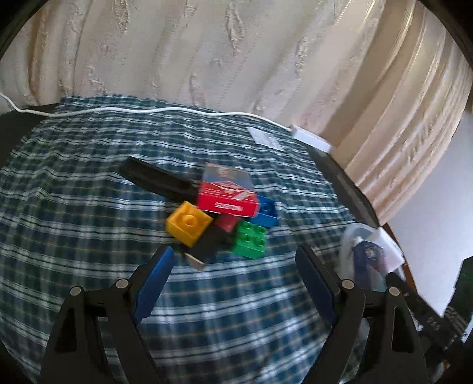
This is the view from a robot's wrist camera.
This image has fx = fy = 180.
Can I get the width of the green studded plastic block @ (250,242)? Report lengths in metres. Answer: 0.031
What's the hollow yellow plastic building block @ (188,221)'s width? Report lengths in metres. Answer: 0.034
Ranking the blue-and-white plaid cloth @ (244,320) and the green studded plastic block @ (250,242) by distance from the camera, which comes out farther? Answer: green studded plastic block
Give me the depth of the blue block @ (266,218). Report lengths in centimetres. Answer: 21.0
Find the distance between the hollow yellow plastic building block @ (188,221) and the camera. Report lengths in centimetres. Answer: 16.6
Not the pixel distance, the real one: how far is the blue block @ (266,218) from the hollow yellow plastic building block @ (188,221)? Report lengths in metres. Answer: 0.093
